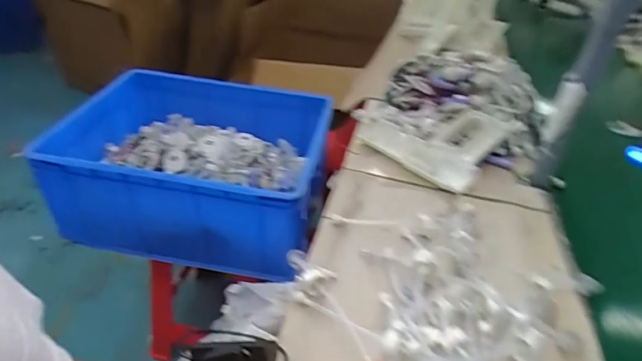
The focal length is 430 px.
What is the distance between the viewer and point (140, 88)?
100.4 centimetres

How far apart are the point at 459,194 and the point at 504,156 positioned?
0.151m

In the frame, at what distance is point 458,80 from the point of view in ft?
2.786

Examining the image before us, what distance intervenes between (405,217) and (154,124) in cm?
71.5

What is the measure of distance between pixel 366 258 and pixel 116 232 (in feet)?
1.872

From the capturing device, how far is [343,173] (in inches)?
28.48

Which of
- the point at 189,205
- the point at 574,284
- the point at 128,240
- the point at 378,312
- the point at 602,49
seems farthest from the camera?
the point at 128,240

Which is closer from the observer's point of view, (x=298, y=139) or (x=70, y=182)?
(x=70, y=182)

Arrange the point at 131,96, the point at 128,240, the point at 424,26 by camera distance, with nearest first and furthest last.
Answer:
the point at 128,240, the point at 131,96, the point at 424,26

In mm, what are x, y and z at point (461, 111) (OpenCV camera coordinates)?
(260, -128, 799)

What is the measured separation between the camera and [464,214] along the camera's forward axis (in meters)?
0.655

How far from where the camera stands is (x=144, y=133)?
1.011 m

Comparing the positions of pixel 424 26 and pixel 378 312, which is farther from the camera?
pixel 424 26

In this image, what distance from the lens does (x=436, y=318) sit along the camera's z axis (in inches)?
19.69

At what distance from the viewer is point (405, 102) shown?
869 millimetres

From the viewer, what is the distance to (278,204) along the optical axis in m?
0.743

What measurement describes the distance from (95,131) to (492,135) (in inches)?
34.58

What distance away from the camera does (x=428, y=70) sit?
906 millimetres

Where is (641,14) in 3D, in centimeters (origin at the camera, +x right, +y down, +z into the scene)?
(125.4, -64.8, 169.1)

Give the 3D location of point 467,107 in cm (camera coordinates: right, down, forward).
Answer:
(27.0, -13.4, 79.6)

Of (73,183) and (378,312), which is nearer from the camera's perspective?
(378,312)

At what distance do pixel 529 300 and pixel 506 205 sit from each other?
19.5cm

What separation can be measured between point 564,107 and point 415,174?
0.795 feet
